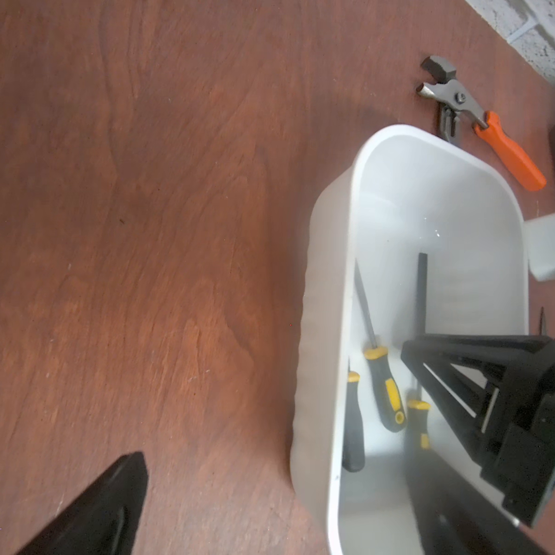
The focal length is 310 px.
The off-center distance of the white storage box at pixel (417, 199) from the gripper centerline is 112 mm to the right.
The estimated depth of the white storage box at pixel (417, 199) from the camera is 257 mm.
